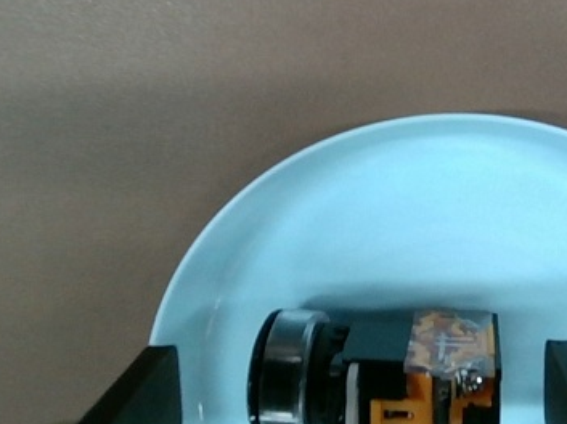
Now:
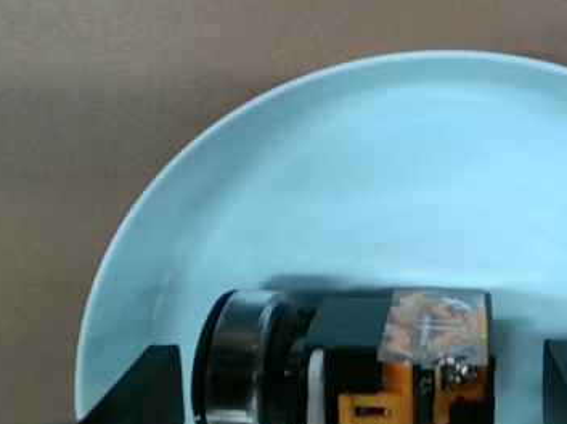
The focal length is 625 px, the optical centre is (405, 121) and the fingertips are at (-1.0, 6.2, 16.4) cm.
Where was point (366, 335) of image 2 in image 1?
[393, 350]
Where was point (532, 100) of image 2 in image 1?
[534, 151]
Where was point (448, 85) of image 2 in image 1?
[463, 138]
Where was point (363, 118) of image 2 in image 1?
[390, 164]
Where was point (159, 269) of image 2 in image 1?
[214, 290]
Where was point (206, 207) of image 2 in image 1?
[254, 240]
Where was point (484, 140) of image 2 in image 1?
[493, 184]
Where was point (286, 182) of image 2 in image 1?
[323, 217]
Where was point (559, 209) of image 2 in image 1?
[557, 242]
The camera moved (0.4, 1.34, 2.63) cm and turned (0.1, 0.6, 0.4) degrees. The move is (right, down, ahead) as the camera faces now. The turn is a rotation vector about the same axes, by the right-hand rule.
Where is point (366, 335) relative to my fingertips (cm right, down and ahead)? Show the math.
Same point in image 1: (393, 350)
Lens distortion: small
Corrected for the turn = (393, 350) rotated by (-0.1, -0.6, -0.4) degrees = (388, 351)
Shift in x = 388 - 366 = 22 px
Pixels from centre = 388 - 405 = -17 px
Depth = (focal length * move right - pixels from centre * move ahead) / shift = (625 * 0.4 - (-17) * 2.63) / 22 = (250 - (-44.71)) / 22 = 294.71 / 22 = 13.4 cm
Right of the camera = (x - centre x) * depth / focal length = (366 - 405) * 13.4 / 625 = -0.8 cm
Down from the camera = (y - centre y) * depth / focal length = (335 - 121) * 13.4 / 625 = 4.6 cm
From the fingertips = (right, down, depth) - fingertips = (-0.8, 4.6, 13.4) - (-1.0, 6.2, 16.4) = (0.2, -1.6, -3.0) cm
Between the fingers? no
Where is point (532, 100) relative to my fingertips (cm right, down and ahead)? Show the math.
Same point in image 1: (534, 151)
Lens distortion: small
Corrected for the turn = (534, 151) rotated by (-0.1, -0.6, -0.4) degrees = (527, 151)
Shift in y = 151 - 100 = 51 px
Pixels from centre = 151 - 121 = 30 px
Depth = (focal length * move down - pixels from centre * move ahead) / shift = (625 * 1.34 - 30 * 2.63) / 51 = (837.5 - 78.9) / 51 = 758.6 / 51 = 14.9 cm
Right of the camera = (x - centre x) * depth / focal length = (532 - 405) * 14.9 / 625 = 3.0 cm
Down from the camera = (y - centre y) * depth / focal length = (100 - 121) * 14.9 / 625 = -0.5 cm
From the fingertips = (right, down, depth) - fingertips = (3.0, -0.5, 14.9) - (-1.0, 6.2, 16.4) = (4.0, -6.7, -1.5) cm
Between the fingers? no
